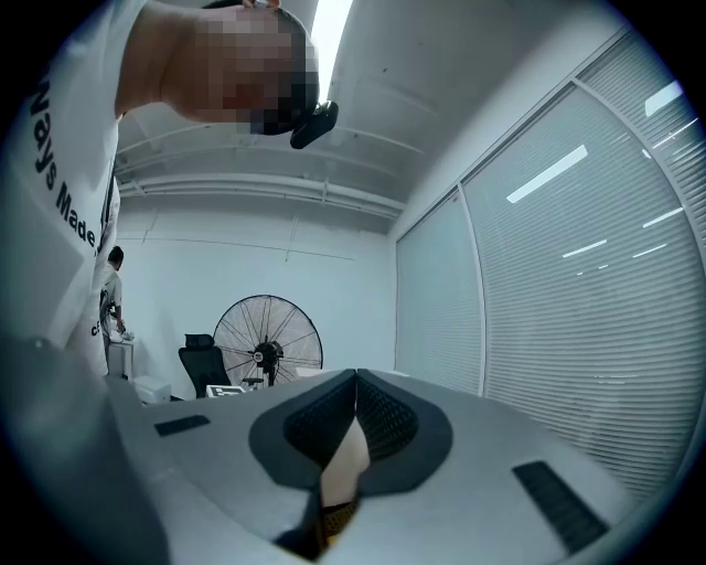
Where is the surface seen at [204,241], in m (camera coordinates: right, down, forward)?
(-2.170, -0.594, 1.904)

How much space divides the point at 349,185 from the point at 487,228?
2.257m

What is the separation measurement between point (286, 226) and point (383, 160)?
1.827 metres

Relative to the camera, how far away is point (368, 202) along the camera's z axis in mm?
2091

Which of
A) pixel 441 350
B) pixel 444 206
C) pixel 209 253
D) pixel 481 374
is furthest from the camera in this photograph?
pixel 209 253

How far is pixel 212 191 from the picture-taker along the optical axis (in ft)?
5.582

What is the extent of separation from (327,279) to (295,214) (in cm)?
114.5

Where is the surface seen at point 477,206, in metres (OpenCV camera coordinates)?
(0.889, -0.544, 0.986)

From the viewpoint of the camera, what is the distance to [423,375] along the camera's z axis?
131.4 centimetres

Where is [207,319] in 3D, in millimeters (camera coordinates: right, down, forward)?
(-1841, 472, 1677)

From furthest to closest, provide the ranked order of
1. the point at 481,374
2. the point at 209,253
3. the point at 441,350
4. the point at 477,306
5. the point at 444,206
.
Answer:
1. the point at 209,253
2. the point at 444,206
3. the point at 441,350
4. the point at 477,306
5. the point at 481,374

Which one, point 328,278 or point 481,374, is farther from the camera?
point 328,278

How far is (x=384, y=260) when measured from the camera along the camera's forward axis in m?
2.422

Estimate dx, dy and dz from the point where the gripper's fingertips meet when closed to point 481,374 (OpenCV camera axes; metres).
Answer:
(0.761, 0.496, 0.664)

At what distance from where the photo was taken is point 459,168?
113.3cm

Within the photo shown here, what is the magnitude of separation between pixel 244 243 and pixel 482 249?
2.638m

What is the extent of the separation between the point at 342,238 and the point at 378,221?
0.743m

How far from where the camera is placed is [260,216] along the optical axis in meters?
2.206

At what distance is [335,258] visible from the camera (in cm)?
226.7

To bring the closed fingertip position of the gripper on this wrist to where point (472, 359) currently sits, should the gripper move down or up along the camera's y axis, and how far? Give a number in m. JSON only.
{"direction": "down", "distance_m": 0.441}

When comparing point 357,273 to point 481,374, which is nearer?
point 481,374

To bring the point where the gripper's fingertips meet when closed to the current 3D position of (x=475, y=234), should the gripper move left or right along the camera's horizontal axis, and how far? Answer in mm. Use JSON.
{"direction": "right", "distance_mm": 857}

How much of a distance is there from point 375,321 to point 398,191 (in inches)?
77.11

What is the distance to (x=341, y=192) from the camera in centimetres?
189.2

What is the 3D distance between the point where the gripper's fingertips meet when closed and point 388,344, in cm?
204.3

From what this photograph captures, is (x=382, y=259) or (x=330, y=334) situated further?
(x=382, y=259)

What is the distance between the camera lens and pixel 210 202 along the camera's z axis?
2075 millimetres
